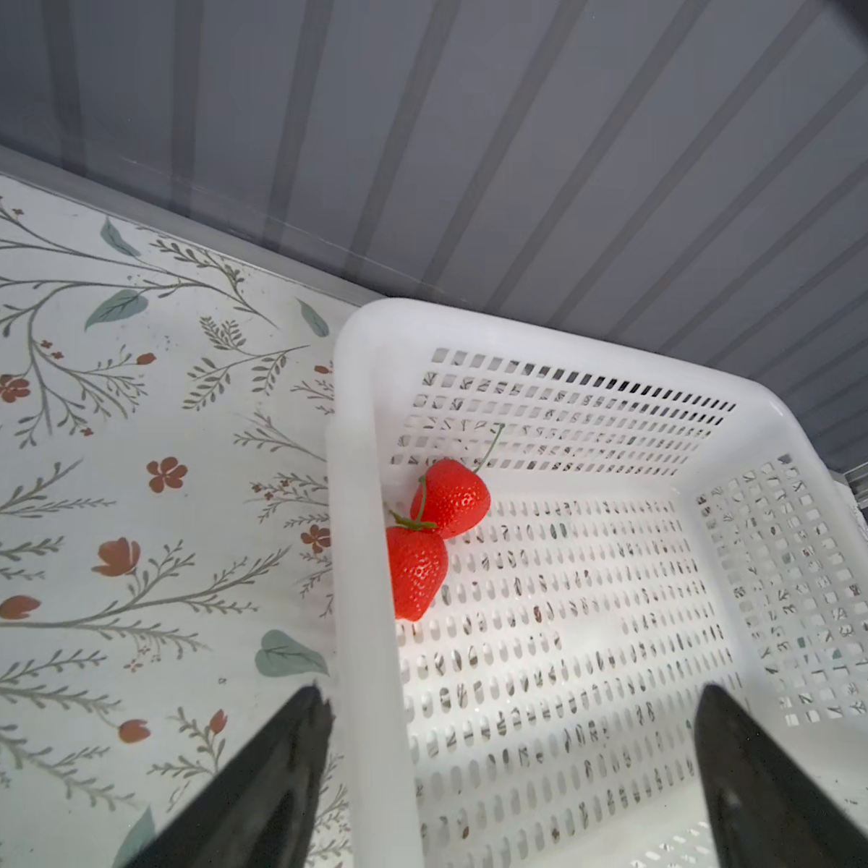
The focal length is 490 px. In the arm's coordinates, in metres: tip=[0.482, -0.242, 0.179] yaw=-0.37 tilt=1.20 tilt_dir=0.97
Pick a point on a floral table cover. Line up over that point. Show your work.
Floral table cover: at (71, 381)
Where the gripper would land: (412, 746)
Offset right in the image ≈ -0.146 m
Offset up in the image ≈ 0.141 m
Image right, in the arm's axes = (cos(yaw), sin(yaw)) = (cos(-0.37), sin(-0.37)) = (0.932, -0.362)
Image up, in the arm's axes = (-sin(yaw), cos(yaw)) = (0.362, 0.932)
Move = offset right × image right + offset up × image up = -0.146 × (0.932, -0.362) + 0.141 × (0.362, 0.932) = (-0.085, 0.184) m
New position = tip + move = (0.482, -0.242) + (-0.085, 0.184) = (0.397, -0.058) m
Distance to move = √((-0.085)² + 0.184²) = 0.203 m
Lined up already (within 0.02 m)? 0.203 ≥ 0.02, so no
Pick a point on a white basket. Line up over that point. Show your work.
White basket: at (665, 562)
Where the gripper would land: (412, 746)
Offset right in the image ≈ 0.224 m
Offset up in the image ≈ 0.137 m
Image right, in the arm's axes = (cos(yaw), sin(yaw)) = (cos(-0.37), sin(-0.37)) = (0.932, -0.362)
Image up, in the arm's axes = (-sin(yaw), cos(yaw)) = (0.362, 0.932)
Move = offset right × image right + offset up × image up = 0.224 × (0.932, -0.362) + 0.137 × (0.362, 0.932) = (0.258, 0.047) m
New position = tip + move = (0.482, -0.242) + (0.258, 0.047) = (0.740, -0.195) m
Distance to move = √(0.258² + 0.047²) = 0.262 m
Lined up already (within 0.02 m)? 0.262 ≥ 0.02, so no
